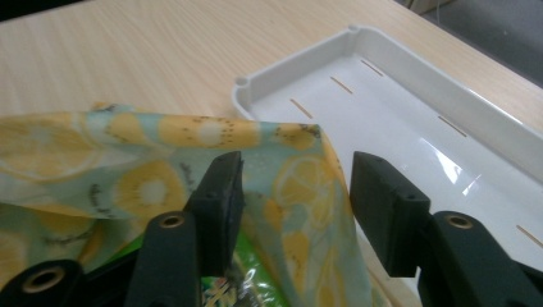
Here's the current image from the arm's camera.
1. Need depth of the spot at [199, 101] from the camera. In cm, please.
31.3
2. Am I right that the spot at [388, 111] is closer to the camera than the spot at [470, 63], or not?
Yep
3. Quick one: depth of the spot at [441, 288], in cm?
6.4
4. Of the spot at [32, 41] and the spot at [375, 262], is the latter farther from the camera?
Nope
